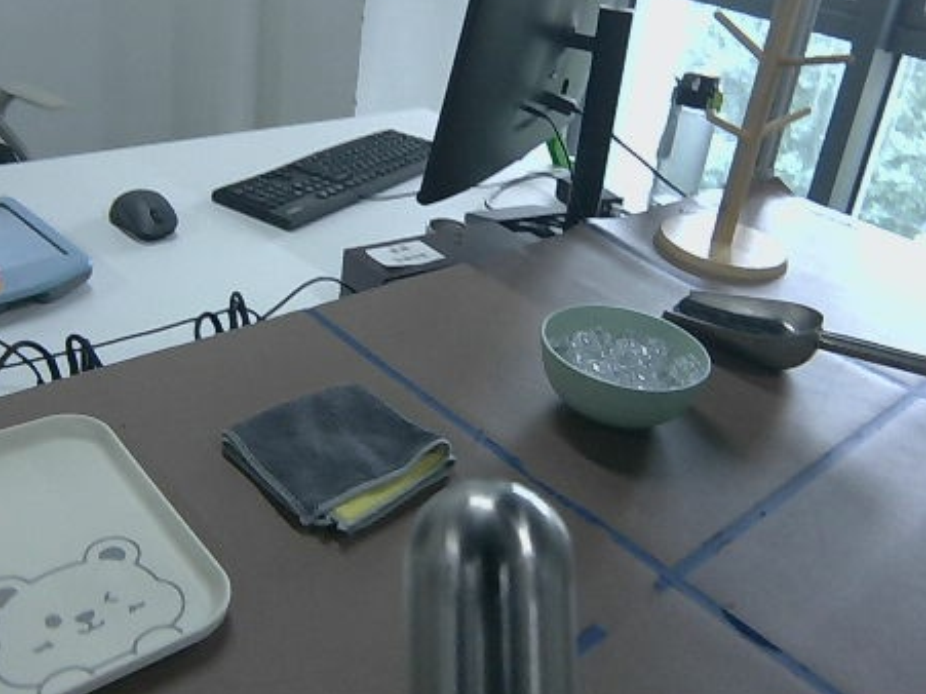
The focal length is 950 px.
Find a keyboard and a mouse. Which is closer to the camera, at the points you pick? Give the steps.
Keyboard: at (331, 179), depth ≈ 142.5 cm
Mouse: at (144, 216), depth ≈ 120.6 cm
Depths: 120.6 < 142.5
Closer to the camera: mouse
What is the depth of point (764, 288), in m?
1.048
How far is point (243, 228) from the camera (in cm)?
126.9
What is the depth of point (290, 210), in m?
1.303
